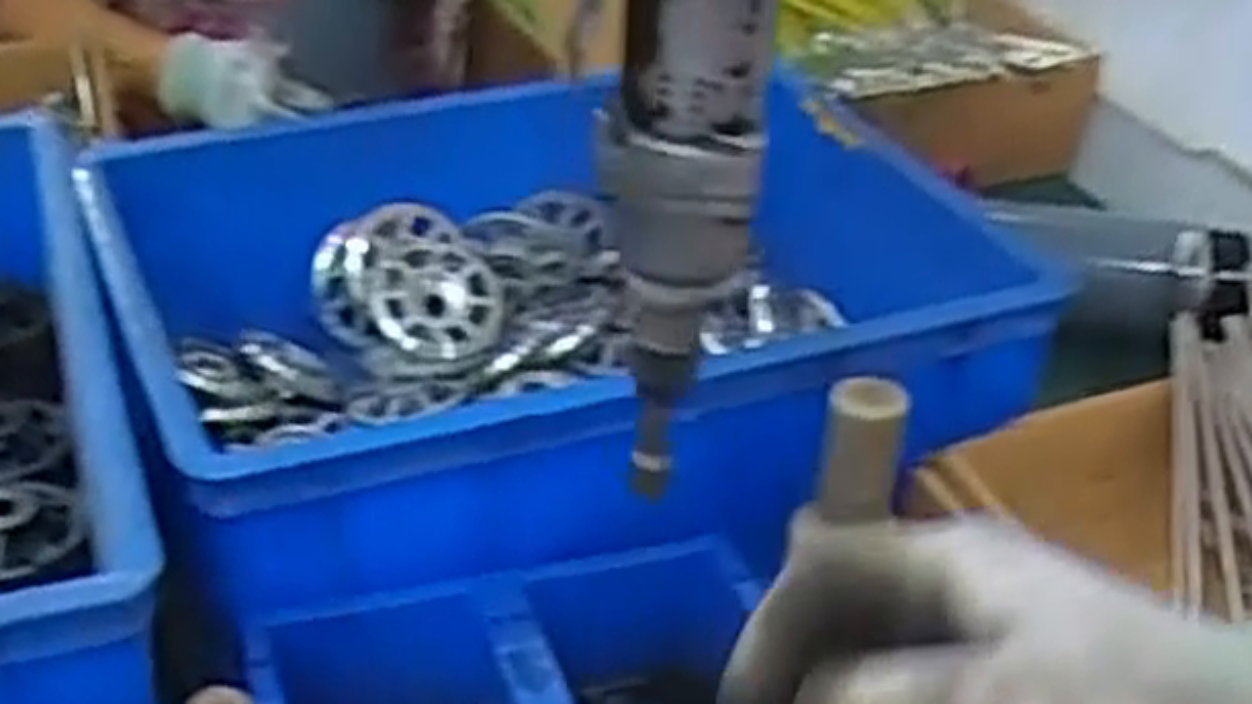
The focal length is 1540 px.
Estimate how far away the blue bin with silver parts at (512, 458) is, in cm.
77.0
